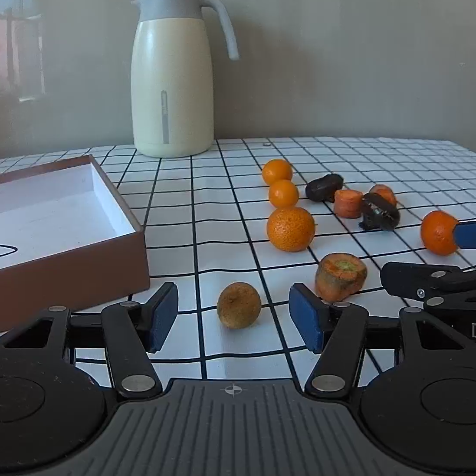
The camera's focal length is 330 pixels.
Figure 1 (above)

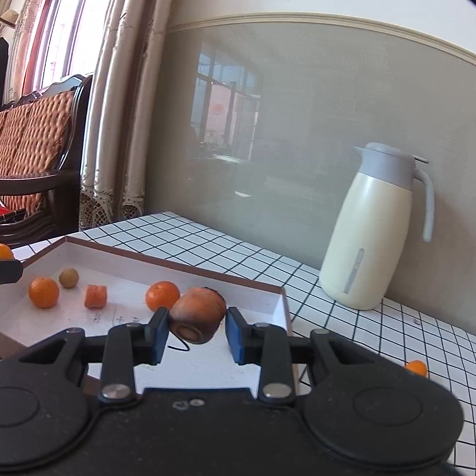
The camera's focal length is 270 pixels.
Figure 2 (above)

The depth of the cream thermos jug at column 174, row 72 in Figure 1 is 43.7 cm.
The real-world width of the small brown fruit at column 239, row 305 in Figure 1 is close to 2.6 cm.
